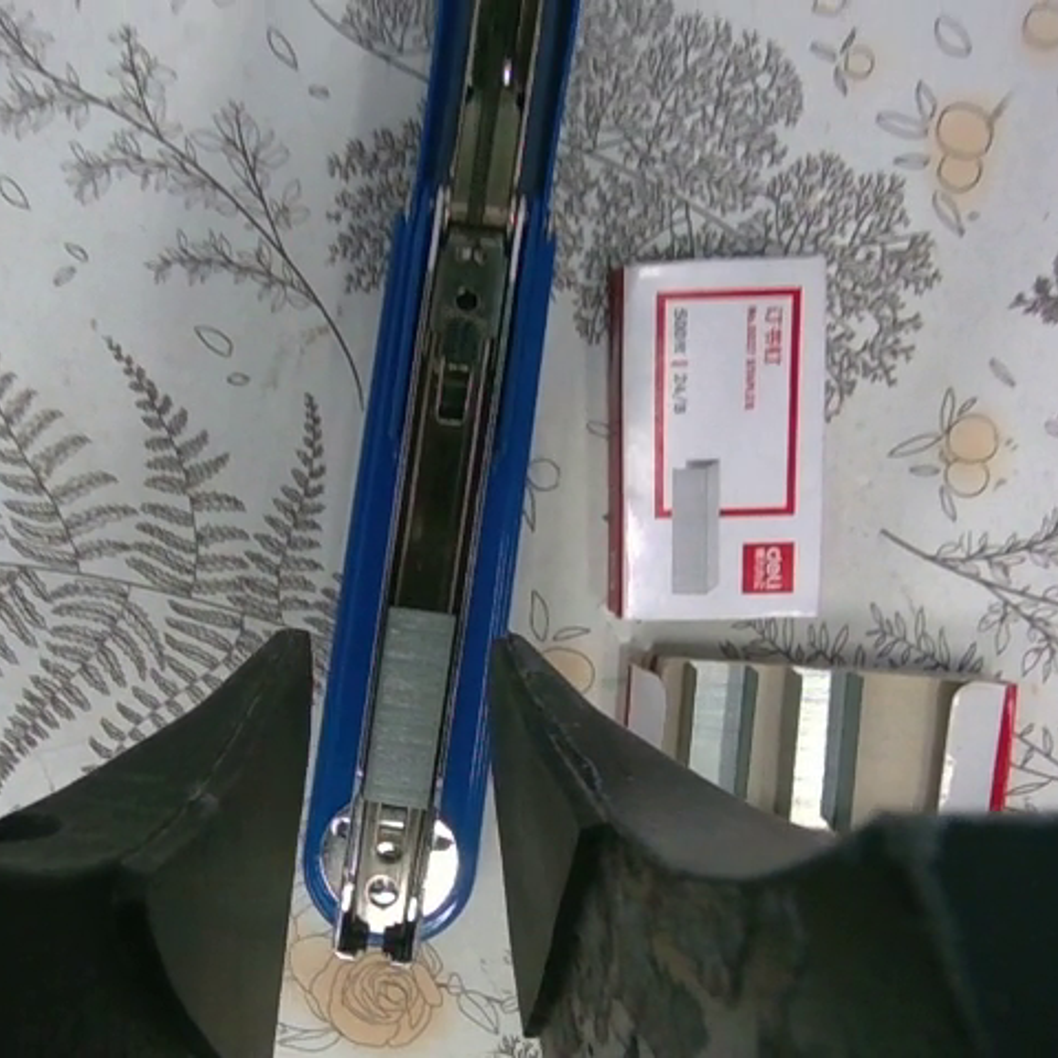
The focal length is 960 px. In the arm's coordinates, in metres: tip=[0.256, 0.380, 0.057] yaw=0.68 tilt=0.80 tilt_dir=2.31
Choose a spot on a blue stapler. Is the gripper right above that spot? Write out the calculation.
Blue stapler: pixel (424, 618)
Going straight down, the gripper lands at: (408, 631)
Error right in the image ≈ 0.003 m
Error up in the image ≈ 0.002 m
Image right, in the arm's axes = (cos(yaw), sin(yaw)) = (cos(0.68), sin(0.68)) = (0.778, 0.629)
Image up, in the arm's axes = (-sin(yaw), cos(yaw)) = (-0.629, 0.778)
Move = error right × image right + error up × image up = 0.003 × (0.778, 0.629) + 0.002 × (-0.629, 0.778) = (0.001, 0.003) m
New position = tip + move = (0.256, 0.380) + (0.001, 0.003) = (0.257, 0.383) m
Distance to move = √(0.001² + 0.003²) = 0.003 m
Lined up (within 0.02 m)? 0.003 < 0.02, so yes
